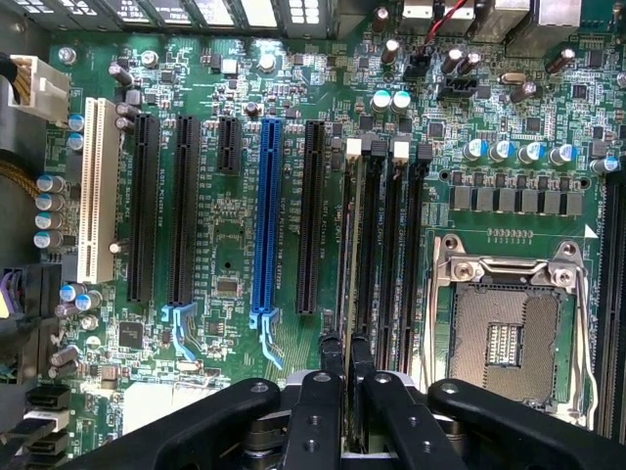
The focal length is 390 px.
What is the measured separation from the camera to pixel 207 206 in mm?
190

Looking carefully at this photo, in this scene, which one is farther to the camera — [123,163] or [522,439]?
[123,163]

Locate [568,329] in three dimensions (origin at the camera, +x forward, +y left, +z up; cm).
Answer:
(18.3, -12.3, -4.3)

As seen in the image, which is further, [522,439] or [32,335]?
[32,335]

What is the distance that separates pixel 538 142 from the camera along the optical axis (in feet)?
0.601

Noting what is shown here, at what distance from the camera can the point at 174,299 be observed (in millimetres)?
183

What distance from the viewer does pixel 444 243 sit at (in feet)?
0.606

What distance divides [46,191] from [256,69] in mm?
119

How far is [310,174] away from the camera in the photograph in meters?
0.182

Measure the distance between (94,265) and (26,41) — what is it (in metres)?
0.115

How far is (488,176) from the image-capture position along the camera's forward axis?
0.604 feet

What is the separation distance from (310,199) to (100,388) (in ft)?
0.468

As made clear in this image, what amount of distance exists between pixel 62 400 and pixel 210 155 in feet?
0.466

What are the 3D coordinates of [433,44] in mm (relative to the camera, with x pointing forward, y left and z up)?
(183, -58, 93)

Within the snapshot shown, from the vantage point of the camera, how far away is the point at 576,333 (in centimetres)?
18.3

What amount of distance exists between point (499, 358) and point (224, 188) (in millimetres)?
156

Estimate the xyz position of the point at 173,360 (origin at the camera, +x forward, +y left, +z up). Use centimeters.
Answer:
(19.2, 6.9, -6.1)

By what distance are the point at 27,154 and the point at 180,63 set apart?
0.286 feet

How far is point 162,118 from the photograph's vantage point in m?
0.190

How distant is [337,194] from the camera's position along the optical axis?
0.187 m
